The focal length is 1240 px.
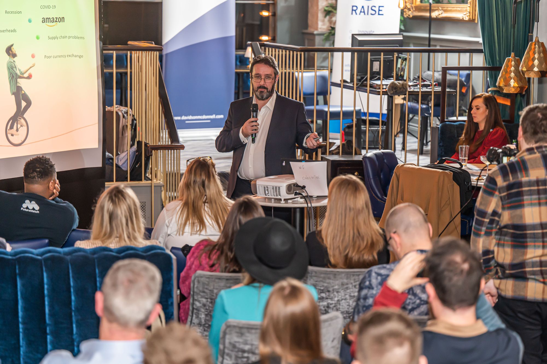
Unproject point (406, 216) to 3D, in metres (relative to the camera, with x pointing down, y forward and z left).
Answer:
(0.12, 4.48, -0.48)

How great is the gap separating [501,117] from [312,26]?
10060 millimetres

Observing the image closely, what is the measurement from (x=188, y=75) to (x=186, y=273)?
1187 centimetres

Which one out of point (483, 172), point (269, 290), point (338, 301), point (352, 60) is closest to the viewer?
point (269, 290)

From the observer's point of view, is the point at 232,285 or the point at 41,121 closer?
the point at 232,285

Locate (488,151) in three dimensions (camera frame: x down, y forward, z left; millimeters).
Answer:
(-195, 7888, -1369)

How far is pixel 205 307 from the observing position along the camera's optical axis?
15.5 feet

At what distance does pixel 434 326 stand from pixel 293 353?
22.1 inches

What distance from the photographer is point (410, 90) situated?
15004mm

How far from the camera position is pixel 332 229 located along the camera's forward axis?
5.28 meters

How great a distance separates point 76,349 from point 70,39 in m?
4.75

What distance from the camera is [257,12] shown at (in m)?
22.6

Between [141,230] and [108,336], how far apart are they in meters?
2.31

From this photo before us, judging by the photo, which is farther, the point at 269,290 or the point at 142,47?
the point at 142,47

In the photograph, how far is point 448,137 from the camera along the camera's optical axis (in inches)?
460

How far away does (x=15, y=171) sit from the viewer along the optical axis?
8.94m

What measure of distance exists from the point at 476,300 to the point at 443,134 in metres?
8.32

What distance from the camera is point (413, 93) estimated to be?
15611 mm

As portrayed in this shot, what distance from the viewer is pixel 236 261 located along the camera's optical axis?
4.96 m

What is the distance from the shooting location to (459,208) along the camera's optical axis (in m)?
8.08

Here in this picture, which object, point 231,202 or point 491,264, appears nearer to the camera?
point 491,264

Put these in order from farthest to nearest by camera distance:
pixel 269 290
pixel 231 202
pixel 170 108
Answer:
pixel 170 108
pixel 231 202
pixel 269 290

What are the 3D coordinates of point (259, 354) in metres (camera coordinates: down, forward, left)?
(0.47, 3.35, 0.04)
